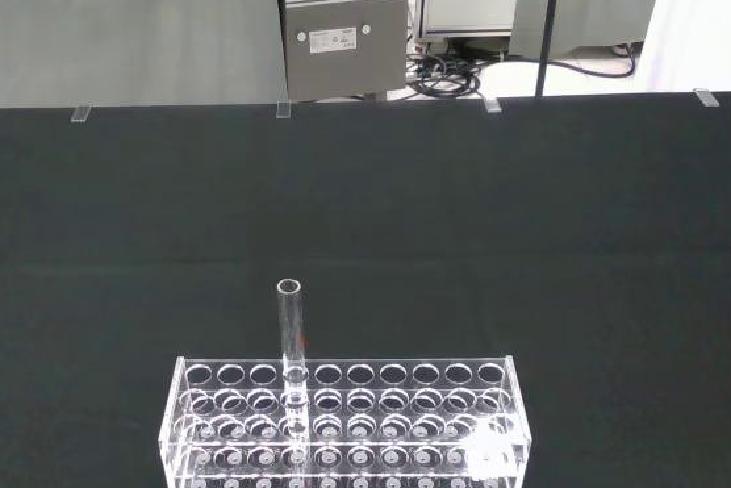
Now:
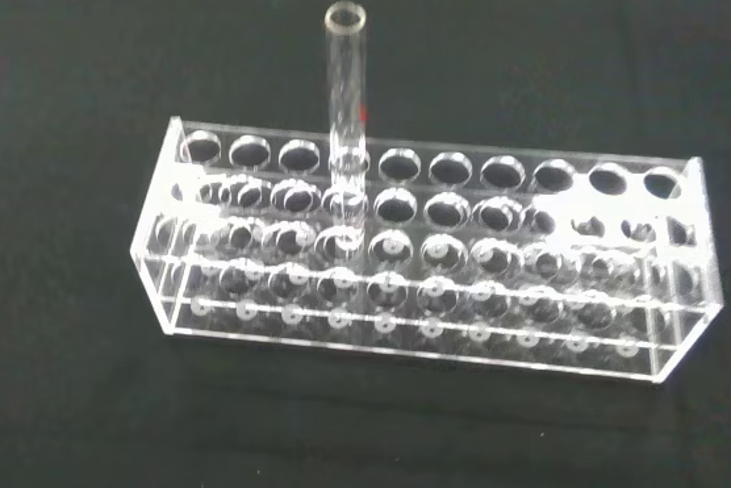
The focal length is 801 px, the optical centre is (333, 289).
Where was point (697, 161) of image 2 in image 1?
[510, 357]
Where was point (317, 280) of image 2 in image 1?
[280, 454]
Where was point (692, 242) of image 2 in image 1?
[514, 407]
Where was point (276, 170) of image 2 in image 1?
[248, 383]
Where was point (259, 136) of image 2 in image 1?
[236, 363]
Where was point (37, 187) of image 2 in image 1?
[74, 417]
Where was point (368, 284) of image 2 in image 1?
[314, 453]
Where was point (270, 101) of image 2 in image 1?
[236, 346]
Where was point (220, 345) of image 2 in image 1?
out of view
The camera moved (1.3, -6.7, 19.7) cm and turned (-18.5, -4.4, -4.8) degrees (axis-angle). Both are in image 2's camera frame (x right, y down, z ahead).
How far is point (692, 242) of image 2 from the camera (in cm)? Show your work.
In image 1: (514, 407)
Lens distortion: small
With the camera's turn undone = (514, 407) rotated by (18.5, 4.4, 4.8) degrees = (581, 164)
Shift in x = 581 - 692 = -111 px
Pixels from centre = 581 - 333 = 248 px
Depth = (focal length * move right - pixels from centre * move ahead) / shift = (801 * 1.3 - 248 * 19.7) / (-111) = (1041.3 - 4885.6) / (-111) = -3844.3 / (-111) = 34.6 cm
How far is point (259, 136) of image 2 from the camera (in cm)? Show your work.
In image 1: (236, 363)
Lens distortion: small
With the camera's turn undone = (236, 363) rotated by (18.5, 4.4, 4.8) degrees = (302, 95)
Shift in x = 302 - 259 = 43 px
Pixels from centre = 302 - 333 = -31 px
Depth = (focal length * move right - pixels from centre * move ahead) / shift = (801 * 1.3 - (-31) * 19.7) / 43 = (1041.3 - (-610.7)) / 43 = 1652 / 43 = 38.4 cm
